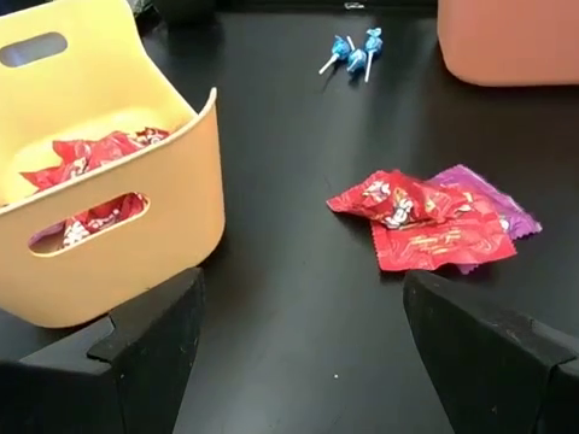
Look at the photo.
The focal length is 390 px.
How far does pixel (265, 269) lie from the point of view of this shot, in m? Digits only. 0.277
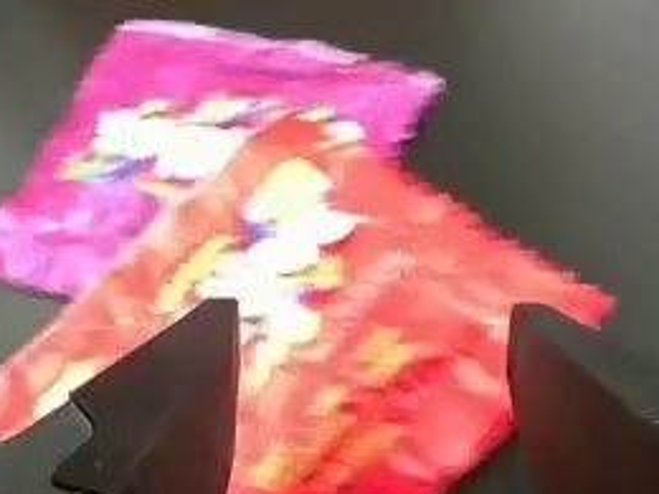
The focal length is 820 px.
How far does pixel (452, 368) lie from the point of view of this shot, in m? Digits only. 0.139
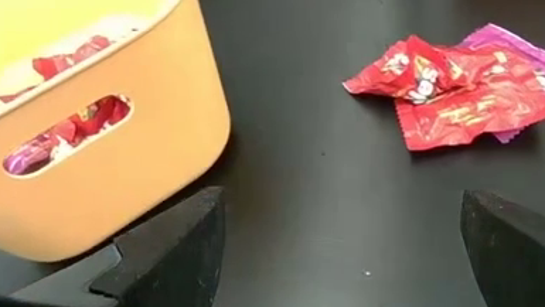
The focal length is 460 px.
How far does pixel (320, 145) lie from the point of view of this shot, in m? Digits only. 0.292
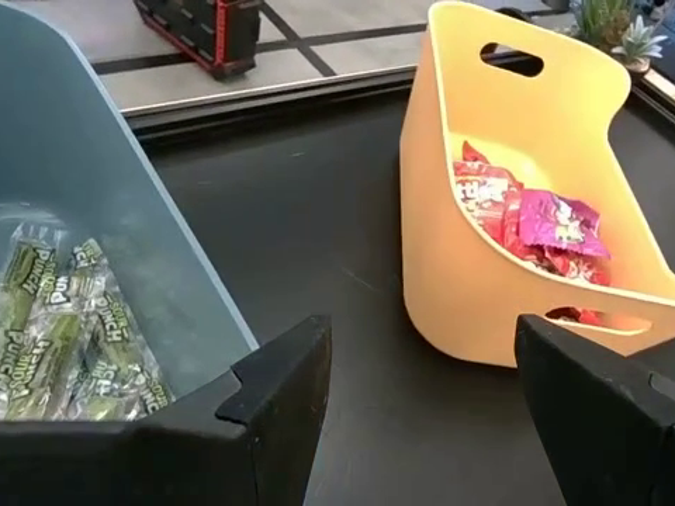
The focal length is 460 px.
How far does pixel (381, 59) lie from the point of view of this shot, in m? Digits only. 2.184
